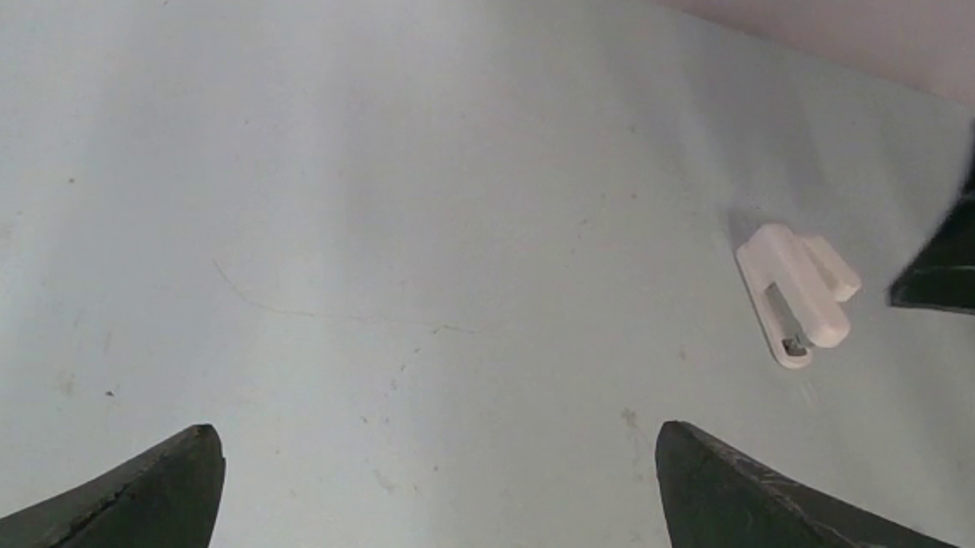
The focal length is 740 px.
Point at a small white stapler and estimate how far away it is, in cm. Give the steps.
Location: (801, 279)
Edge pixels: (754, 307), (852, 270)
Span in pixels = √((852 - 754)² + (307 - 270)²) = 105 px
Real span ≈ 7.5 cm
Distance from the camera = focal length · real span / span in pixels = 740 · 7.5 / 105 = 52.9 cm
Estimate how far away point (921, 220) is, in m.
0.67
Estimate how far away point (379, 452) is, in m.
0.41
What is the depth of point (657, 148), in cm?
59.8
